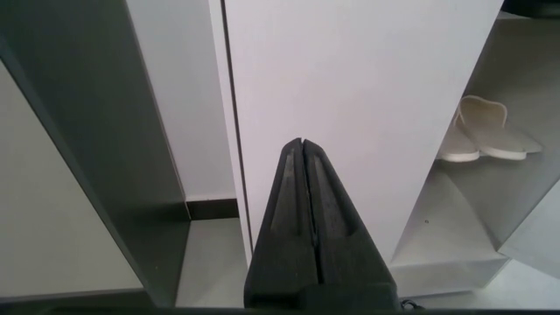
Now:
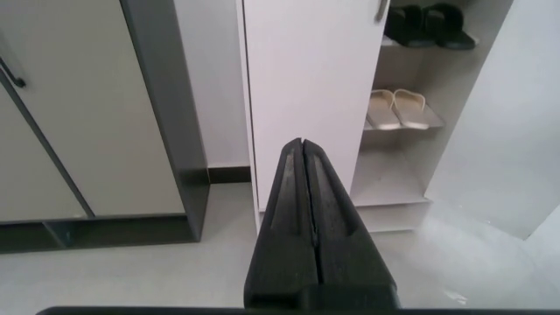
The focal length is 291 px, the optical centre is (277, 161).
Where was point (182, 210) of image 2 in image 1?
[137, 285]
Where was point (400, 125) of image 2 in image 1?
[479, 154]
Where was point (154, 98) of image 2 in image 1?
[48, 125]
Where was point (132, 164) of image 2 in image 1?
[39, 229]
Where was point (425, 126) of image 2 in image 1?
[521, 155]
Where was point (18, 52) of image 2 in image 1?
out of view
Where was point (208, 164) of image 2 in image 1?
[186, 197]
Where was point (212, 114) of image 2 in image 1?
[186, 132]
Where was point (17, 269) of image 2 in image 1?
out of view
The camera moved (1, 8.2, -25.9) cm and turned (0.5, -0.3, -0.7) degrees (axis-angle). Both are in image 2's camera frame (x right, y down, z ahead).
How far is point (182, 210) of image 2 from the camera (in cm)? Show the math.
Match in image 1: (137, 285)
Lens distortion: small
With the camera's turn undone = (137, 285) rotated by (-0.5, 0.3, 0.7) degrees = (137, 286)
Disparity in y = 286 - 210 = 76 px
Pixels from centre = 286 - 161 = 125 px
Depth = (focal length · move down - pixels from centre · move ahead) / disparity = (291 · 8.2 - 125 · (-25.9)) / 76 = (2386.2 - (-3237.5)) / 76 = 5623.7 / 76 = 74.0 cm
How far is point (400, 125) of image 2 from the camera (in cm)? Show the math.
Match in image 1: (479, 154)
Lens distortion: small
With the camera's turn undone = (479, 154) rotated by (-0.5, 0.3, 0.7) degrees = (481, 159)
Disparity in x = 481 - 400 = 81 px
Pixels from centre = 481 - 277 = 204 px
Depth = (focal length · move right - pixels from centre · move ahead) / disparity = (291 · 1 - 204 · (-25.9)) / 81 = (291 - (-5283.6)) / 81 = 5574.6 / 81 = 68.8 cm
